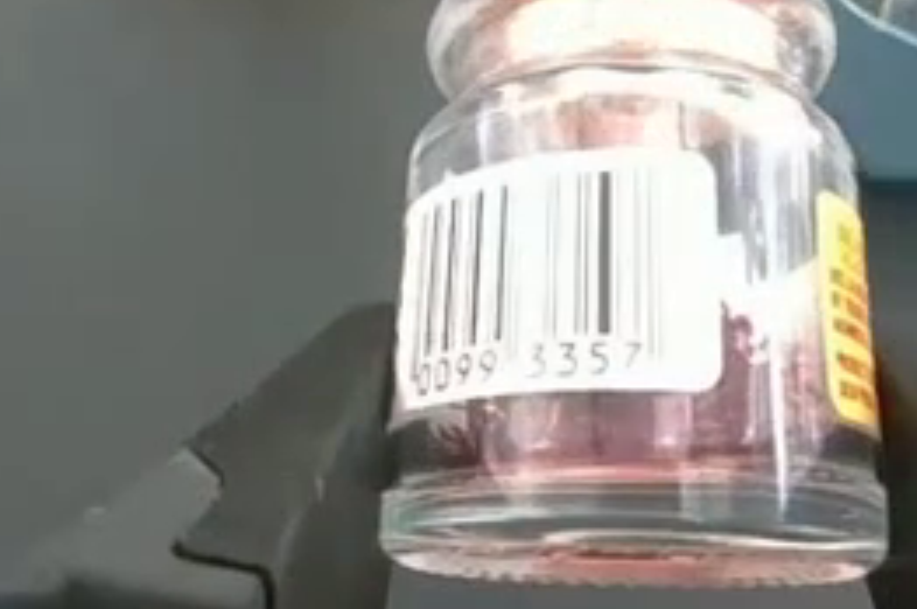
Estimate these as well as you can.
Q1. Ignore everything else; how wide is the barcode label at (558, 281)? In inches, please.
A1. 0.7 in or so.

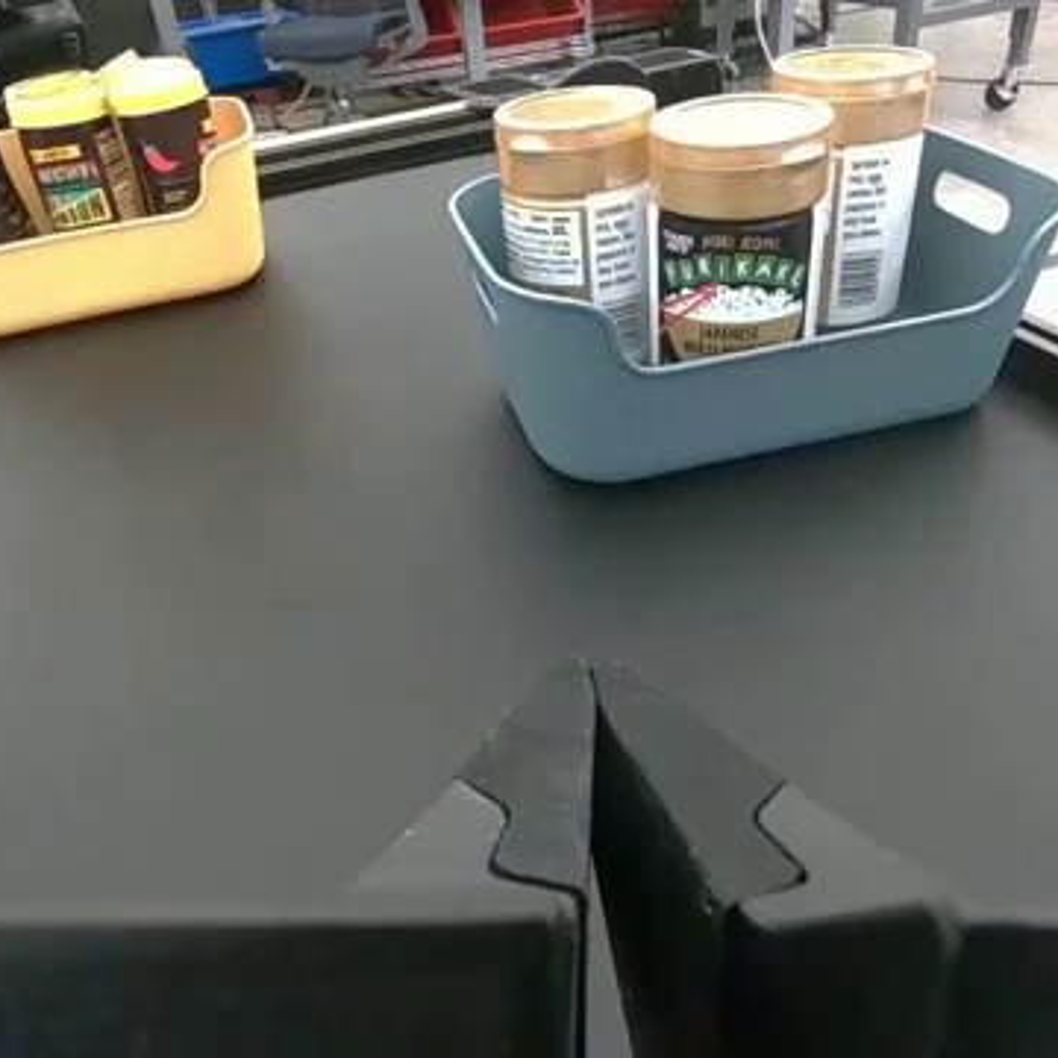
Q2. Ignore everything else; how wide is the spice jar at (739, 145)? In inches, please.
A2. 2.1 in or so.

